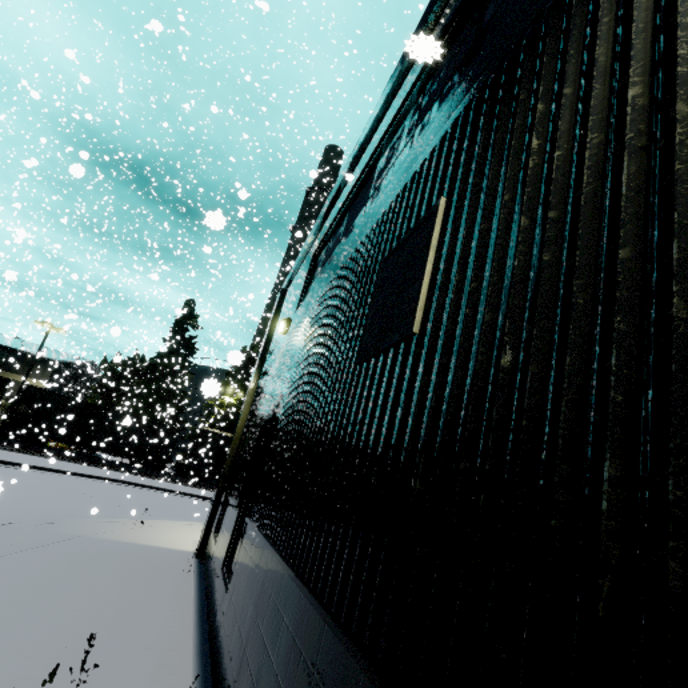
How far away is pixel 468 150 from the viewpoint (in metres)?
2.81

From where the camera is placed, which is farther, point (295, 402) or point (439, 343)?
point (295, 402)

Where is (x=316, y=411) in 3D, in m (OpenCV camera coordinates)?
(-0.27, 0.69, 4.36)

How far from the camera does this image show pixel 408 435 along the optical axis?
7.34 ft

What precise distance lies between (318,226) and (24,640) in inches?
325

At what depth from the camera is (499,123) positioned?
2493mm

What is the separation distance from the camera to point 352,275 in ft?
16.1

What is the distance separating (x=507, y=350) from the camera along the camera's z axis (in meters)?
1.69

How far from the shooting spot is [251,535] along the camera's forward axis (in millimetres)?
5502

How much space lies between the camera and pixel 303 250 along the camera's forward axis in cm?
1079

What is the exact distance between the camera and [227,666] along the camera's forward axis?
4.36 m

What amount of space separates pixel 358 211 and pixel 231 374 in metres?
42.3

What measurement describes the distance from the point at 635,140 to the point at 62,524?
13100 mm

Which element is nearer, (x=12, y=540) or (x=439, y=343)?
(x=439, y=343)

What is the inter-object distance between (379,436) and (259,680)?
2.29m

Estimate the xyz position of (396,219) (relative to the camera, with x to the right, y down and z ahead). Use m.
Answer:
(0.49, -1.13, 3.91)

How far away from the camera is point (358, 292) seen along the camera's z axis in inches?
172

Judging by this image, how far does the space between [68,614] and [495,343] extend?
6877mm

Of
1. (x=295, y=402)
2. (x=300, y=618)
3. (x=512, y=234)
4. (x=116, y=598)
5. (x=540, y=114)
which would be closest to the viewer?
(x=512, y=234)

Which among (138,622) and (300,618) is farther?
(138,622)

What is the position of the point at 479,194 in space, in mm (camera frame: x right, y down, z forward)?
(766, -843, 2425)

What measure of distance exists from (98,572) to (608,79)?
9.59 meters

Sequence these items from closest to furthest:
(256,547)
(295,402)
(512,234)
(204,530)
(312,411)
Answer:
(512,234)
(312,411)
(256,547)
(295,402)
(204,530)
